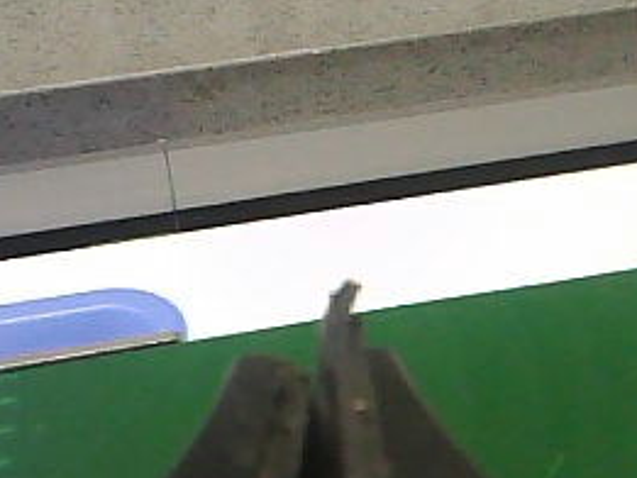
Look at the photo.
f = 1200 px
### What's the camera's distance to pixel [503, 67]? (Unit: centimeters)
around 58.5 centimetres

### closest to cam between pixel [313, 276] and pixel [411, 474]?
pixel [411, 474]

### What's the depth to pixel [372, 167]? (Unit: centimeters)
around 61.2 centimetres

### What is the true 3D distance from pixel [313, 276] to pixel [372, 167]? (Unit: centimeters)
around 7.3 centimetres

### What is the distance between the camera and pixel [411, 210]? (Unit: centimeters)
around 61.0 centimetres

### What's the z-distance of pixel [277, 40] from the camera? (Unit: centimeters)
around 57.3 centimetres

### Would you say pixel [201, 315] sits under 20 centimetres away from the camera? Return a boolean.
false

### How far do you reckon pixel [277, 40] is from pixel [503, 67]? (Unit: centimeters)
around 11.2 centimetres

